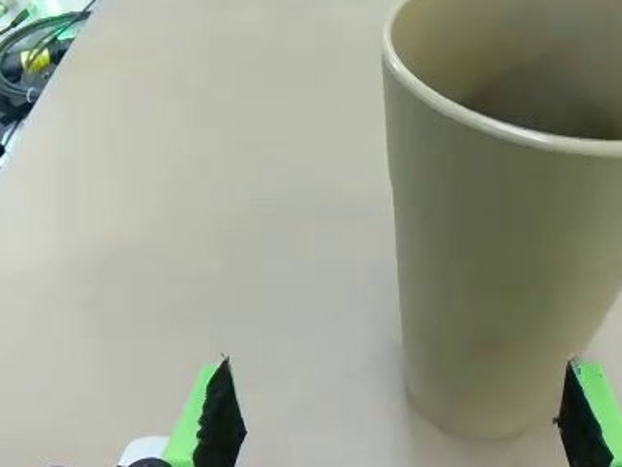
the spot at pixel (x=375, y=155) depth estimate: 34 cm.
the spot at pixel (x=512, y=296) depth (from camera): 14 cm.
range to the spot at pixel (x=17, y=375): 26 cm.
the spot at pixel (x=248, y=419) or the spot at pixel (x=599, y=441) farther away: The spot at pixel (x=248, y=419).
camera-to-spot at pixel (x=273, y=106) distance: 38 cm.
